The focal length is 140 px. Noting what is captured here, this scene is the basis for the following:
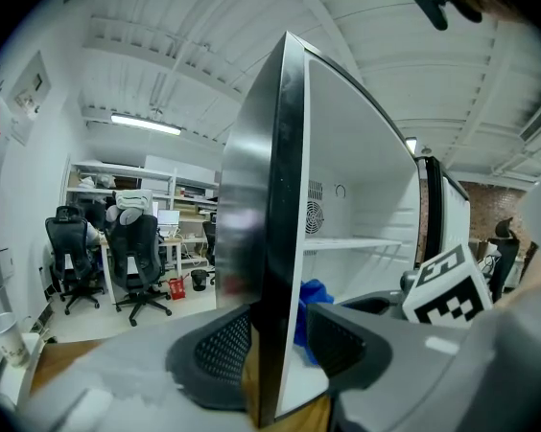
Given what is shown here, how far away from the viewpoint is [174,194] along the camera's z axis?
2.674m

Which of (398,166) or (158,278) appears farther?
(158,278)

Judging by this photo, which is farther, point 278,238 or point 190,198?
point 190,198

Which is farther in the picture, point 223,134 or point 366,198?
point 223,134

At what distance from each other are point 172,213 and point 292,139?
2586 millimetres

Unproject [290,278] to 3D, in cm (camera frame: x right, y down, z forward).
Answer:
(1.2, 4.0, 8.7)

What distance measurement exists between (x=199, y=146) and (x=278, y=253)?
3918 millimetres

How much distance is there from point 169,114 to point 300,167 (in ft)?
11.228

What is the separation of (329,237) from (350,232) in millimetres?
100

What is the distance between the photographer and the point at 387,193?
0.331 meters

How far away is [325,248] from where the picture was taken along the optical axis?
6.06 inches

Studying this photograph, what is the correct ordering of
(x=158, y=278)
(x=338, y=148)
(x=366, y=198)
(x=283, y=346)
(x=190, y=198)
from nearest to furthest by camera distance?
(x=283, y=346) → (x=338, y=148) → (x=366, y=198) → (x=158, y=278) → (x=190, y=198)

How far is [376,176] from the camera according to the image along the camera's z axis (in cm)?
35.1

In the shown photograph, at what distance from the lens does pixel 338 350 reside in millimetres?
53

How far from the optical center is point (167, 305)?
53.24 inches

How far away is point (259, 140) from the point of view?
10.7 cm

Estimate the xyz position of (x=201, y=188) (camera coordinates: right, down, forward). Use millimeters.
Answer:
(-1611, -674, 3258)

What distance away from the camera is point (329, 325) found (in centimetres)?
6.3

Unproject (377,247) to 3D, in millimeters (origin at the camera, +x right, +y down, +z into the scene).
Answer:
(298, 83, 340)

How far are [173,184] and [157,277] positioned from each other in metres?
2.032

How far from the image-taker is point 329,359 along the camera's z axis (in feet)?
0.180

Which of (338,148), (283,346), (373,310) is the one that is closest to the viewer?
(283,346)

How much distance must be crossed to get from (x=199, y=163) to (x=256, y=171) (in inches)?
158.47
